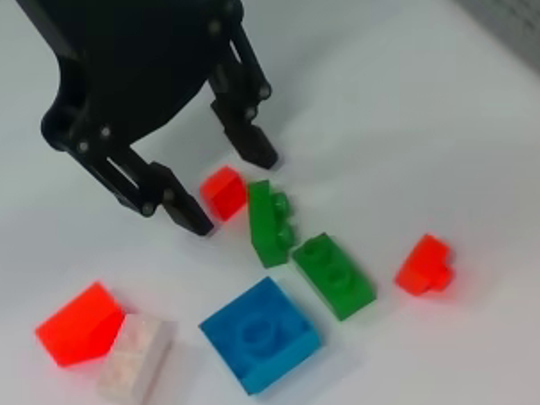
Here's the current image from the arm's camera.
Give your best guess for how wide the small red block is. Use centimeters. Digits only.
1.9
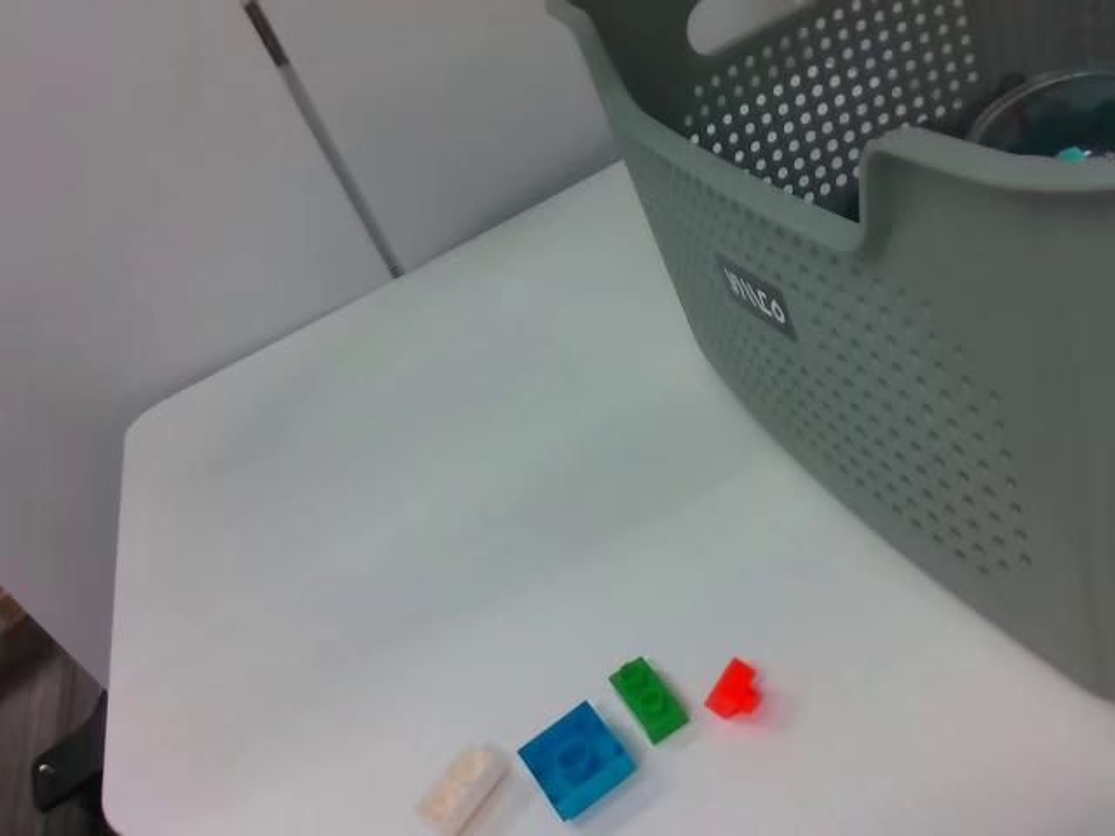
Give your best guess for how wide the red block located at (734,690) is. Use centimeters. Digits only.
1.6
